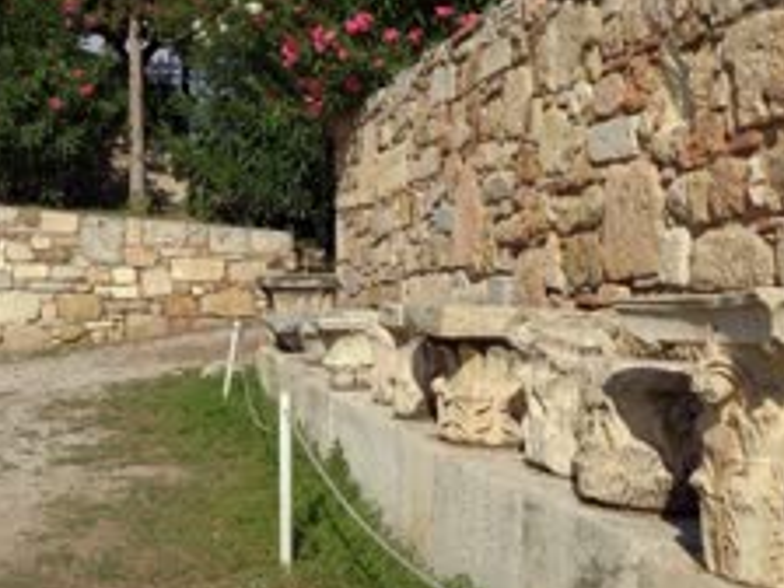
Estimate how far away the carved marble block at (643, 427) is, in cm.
328.1
